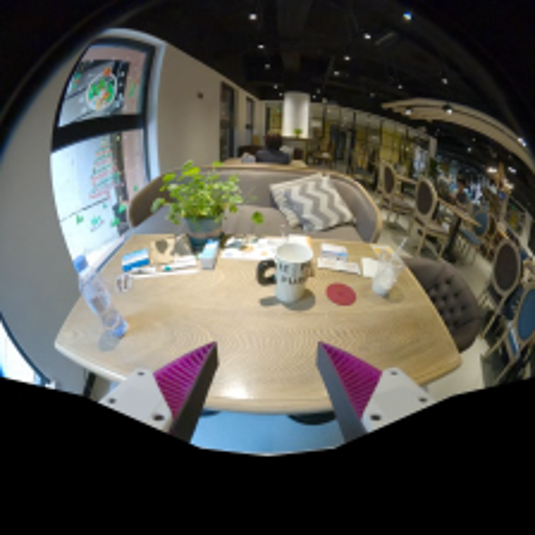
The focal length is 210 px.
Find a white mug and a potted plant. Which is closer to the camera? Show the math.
White mug: pixel (292, 263), depth: about 44.9 cm
Potted plant: pixel (199, 199), depth: about 61.1 cm
Comparison: 44.9 < 61.1
Answer: white mug
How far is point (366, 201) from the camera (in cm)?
131.1
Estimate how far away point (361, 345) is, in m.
0.420
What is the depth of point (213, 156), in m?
3.072
